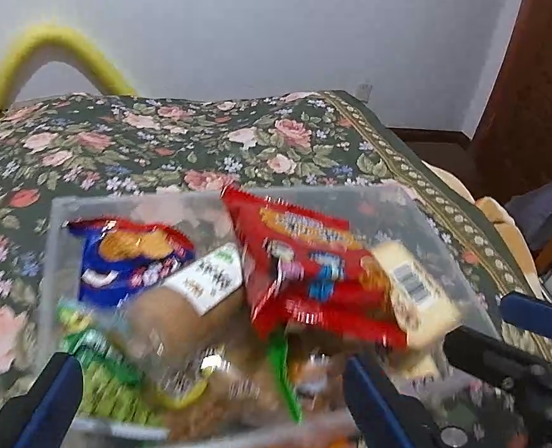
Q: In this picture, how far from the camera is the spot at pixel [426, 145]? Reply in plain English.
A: I'd say 199 centimetres.
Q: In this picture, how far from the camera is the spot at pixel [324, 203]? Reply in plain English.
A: I'd say 28 centimetres.
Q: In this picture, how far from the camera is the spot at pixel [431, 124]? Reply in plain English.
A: I'd say 202 centimetres.
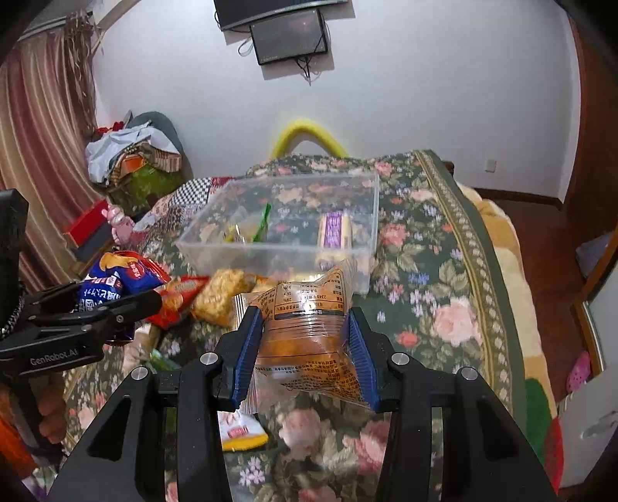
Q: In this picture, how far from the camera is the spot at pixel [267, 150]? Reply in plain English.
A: I'd say 144 centimetres.
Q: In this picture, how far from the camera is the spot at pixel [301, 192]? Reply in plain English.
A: I'd say 37 centimetres.
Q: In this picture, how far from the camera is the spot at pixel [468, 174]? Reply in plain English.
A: I'd say 126 centimetres.
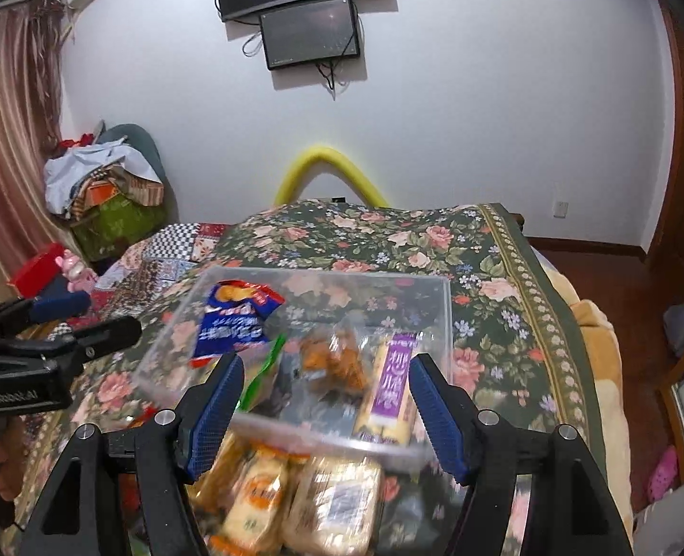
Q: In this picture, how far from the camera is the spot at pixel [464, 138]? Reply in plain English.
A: I'd say 114 centimetres.
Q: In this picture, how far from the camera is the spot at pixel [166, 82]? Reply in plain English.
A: I'd say 107 centimetres.
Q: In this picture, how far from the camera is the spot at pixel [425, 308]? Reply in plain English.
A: I'd say 28 centimetres.
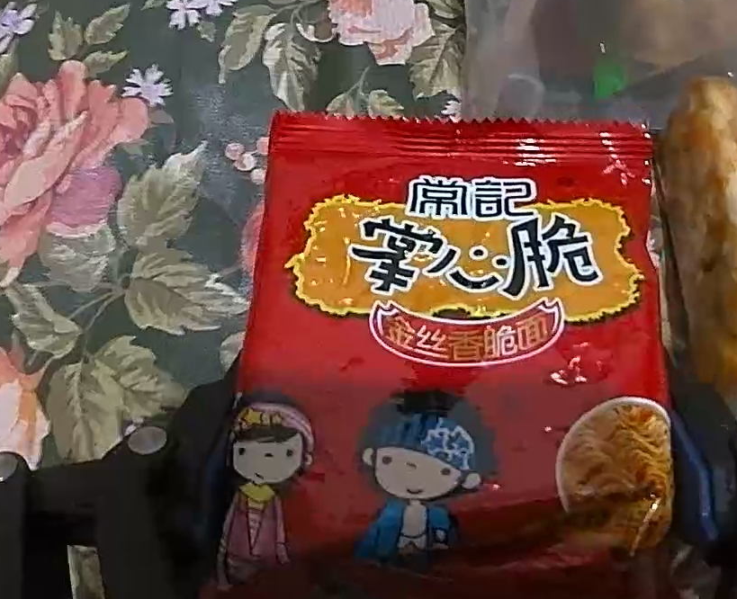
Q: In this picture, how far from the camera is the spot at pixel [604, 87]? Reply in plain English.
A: I'd say 11 centimetres.
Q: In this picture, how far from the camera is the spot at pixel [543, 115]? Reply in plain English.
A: I'd say 13 centimetres.
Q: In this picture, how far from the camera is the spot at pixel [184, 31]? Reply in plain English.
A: I'd say 15 centimetres.
